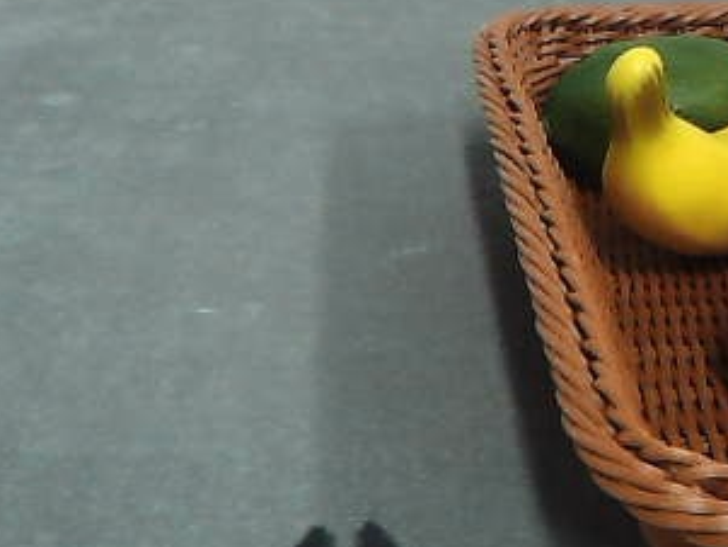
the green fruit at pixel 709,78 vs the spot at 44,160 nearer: green fruit at pixel 709,78
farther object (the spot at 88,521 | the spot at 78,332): spot at 78,332
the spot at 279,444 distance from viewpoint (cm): 32
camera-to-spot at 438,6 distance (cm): 65
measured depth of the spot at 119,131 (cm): 50
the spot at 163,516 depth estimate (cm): 29
